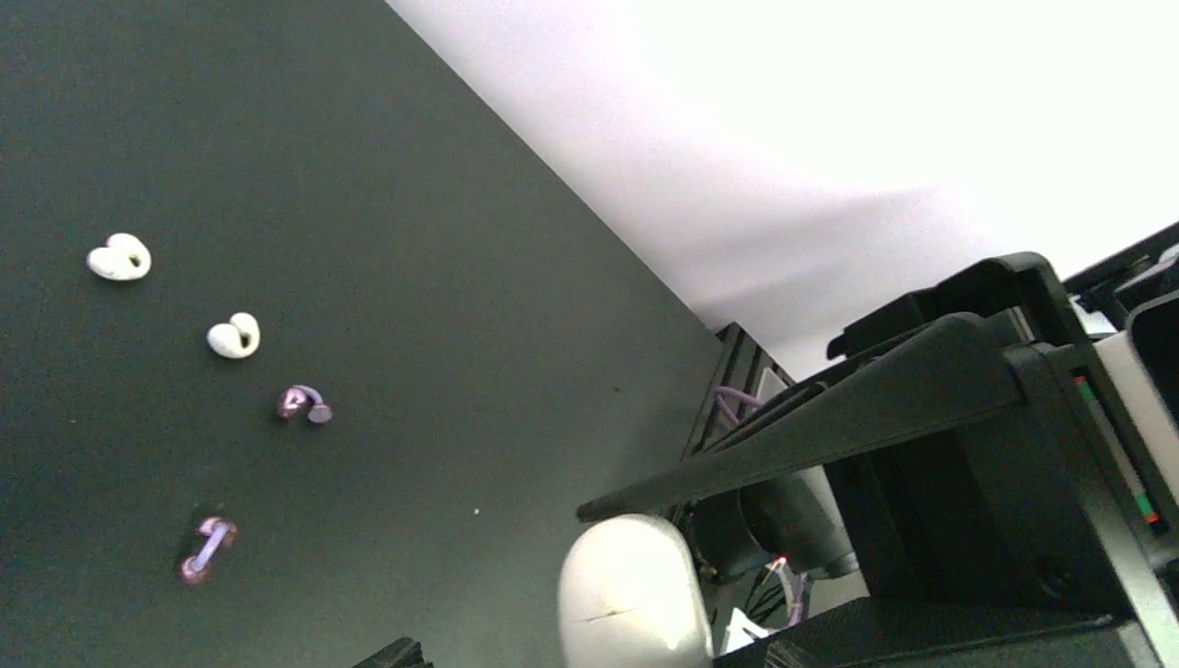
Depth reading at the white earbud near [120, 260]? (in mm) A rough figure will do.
approximately 311mm
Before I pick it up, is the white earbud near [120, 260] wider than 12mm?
yes
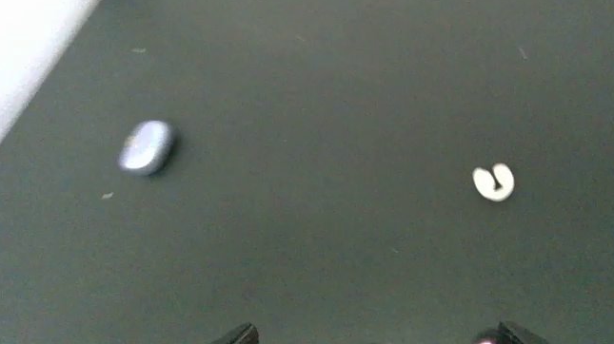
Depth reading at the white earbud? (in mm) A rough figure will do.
approximately 311mm
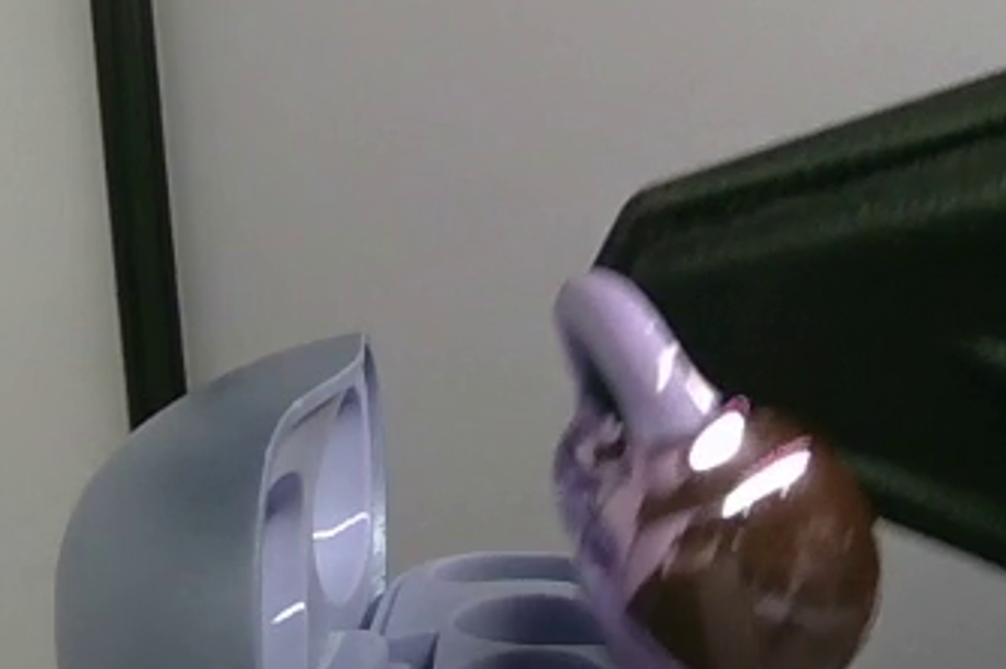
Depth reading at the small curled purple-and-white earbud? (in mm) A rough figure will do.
approximately 75mm
